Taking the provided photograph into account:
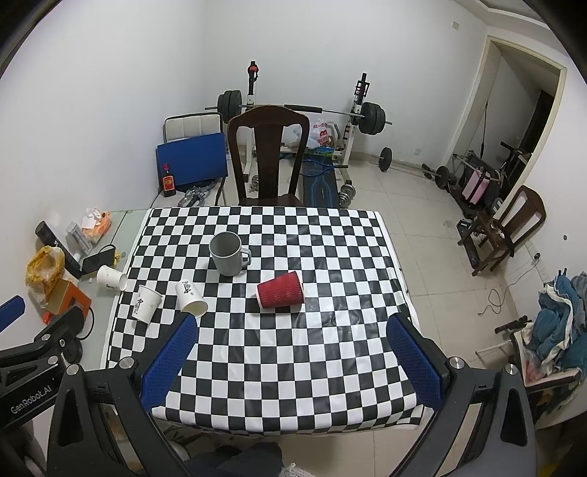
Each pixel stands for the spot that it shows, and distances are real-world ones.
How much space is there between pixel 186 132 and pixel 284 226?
40.85 inches

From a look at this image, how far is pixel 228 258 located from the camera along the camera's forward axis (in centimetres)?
54.6

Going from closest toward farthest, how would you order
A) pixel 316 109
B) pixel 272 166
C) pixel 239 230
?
pixel 239 230 → pixel 272 166 → pixel 316 109

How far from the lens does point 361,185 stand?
2.18 metres

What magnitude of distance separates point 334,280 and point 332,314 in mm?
103

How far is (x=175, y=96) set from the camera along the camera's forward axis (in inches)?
45.87

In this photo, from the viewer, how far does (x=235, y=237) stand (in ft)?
1.89

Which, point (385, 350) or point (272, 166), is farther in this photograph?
point (272, 166)

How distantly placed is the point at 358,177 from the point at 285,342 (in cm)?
214.8

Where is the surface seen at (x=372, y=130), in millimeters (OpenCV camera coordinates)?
(733, -1077, 1757)

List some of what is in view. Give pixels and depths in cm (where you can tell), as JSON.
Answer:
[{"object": "checkered table", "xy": [293, 360], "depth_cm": 49.1}, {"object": "red ribbed paper cup", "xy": [280, 289], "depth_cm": 52.7}, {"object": "barbell rack", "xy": [356, 113], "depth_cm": 175.9}, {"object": "grey mug", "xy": [228, 253]}]

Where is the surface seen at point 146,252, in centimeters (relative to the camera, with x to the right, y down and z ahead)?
(-47.8, 1.0, 63.5)

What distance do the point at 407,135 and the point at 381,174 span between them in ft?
2.05

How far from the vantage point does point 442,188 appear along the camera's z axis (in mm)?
2393

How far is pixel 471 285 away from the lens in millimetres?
1524

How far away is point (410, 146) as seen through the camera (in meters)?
2.33

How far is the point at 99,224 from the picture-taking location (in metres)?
0.63

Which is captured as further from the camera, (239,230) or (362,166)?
(362,166)
